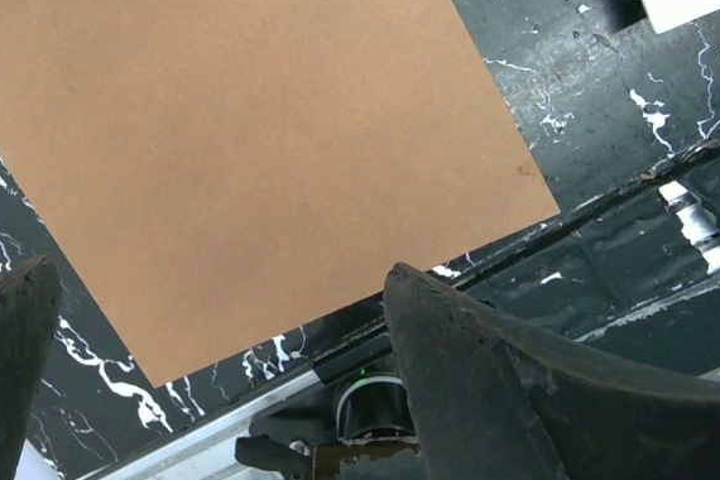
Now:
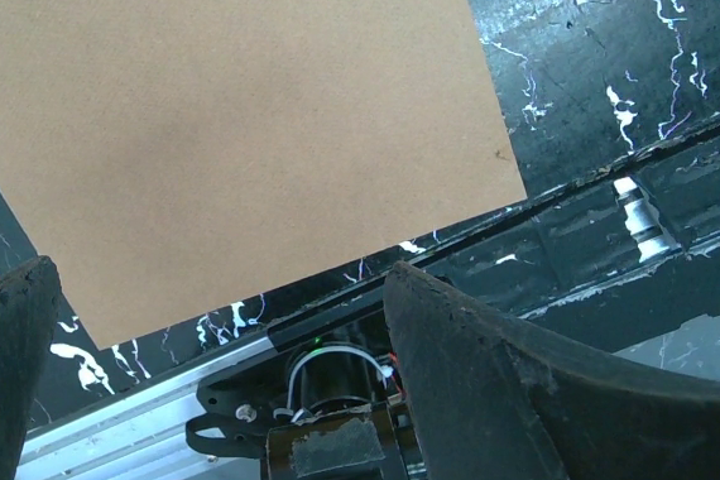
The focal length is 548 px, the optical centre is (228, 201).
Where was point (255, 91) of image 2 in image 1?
[271, 132]
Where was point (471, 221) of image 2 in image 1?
[505, 240]
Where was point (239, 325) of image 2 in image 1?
[282, 358]
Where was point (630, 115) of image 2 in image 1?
[662, 117]
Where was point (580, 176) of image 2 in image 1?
[618, 185]
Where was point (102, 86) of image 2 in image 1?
[136, 141]
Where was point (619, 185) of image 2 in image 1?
[666, 190]
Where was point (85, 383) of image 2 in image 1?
[145, 421]
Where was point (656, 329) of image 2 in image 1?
out of view
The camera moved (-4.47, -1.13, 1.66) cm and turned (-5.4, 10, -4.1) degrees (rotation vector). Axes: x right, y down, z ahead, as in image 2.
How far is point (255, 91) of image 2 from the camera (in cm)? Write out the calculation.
Same point in image 1: (271, 132)
Lens distortion: small
Without the rotation = (271, 132) rotated by (5.4, -10, 4.1) degrees = (182, 78)
Disparity in x = 182 - 255 = -73 px
Pixels from centre = 182 - 228 = -46 px
Depth = (focal length × move right - pixels from centre × move ahead) / disparity = (548 × (-4.47) - (-46) × 1.66) / (-73) = (-2449.56 - (-76.36)) / (-73) = -2373.2 / (-73) = 32.5 cm
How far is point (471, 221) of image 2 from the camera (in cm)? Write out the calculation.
Same point in image 1: (505, 240)
Lens distortion: small
Without the rotation = (505, 240) rotated by (5.4, -10, 4.1) degrees = (391, 202)
Disparity in x = 391 - 471 = -80 px
Pixels from centre = 391 - 228 = 163 px
Depth = (focal length × move right - pixels from centre × move ahead) / disparity = (548 × (-4.47) - 163 × 1.66) / (-80) = (-2449.56 - 270.58) / (-80) = -2720.14 / (-80) = 34.0 cm
